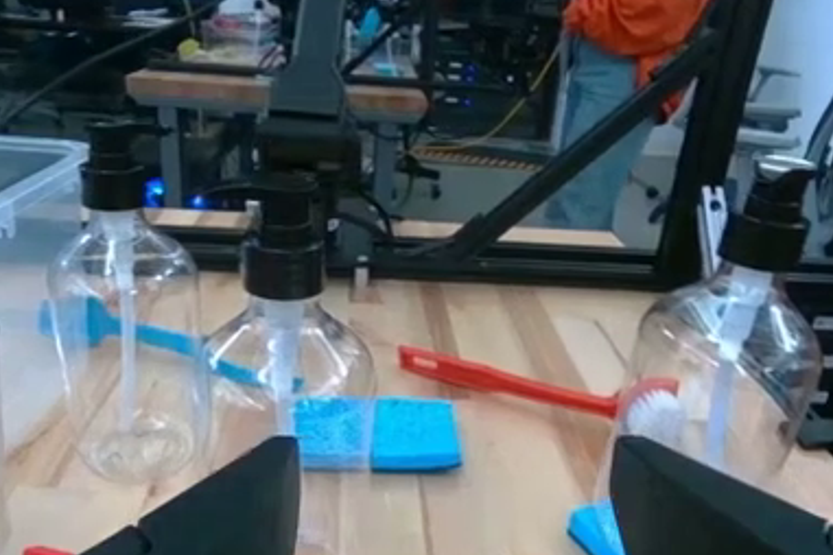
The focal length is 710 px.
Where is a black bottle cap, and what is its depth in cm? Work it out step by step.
Pixel: (764, 237)
Edges: (756, 267), (784, 157)
Size in the image = √((784 - 756)² + (267 - 157)²) = 114 px
True size ≈ 4.1 cm
Depth = focal length · true size / size in the image = 710 · 4.1 / 114 = 25.5 cm
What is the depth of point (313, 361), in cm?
26.4
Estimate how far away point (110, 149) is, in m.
0.328
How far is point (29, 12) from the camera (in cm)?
345.7
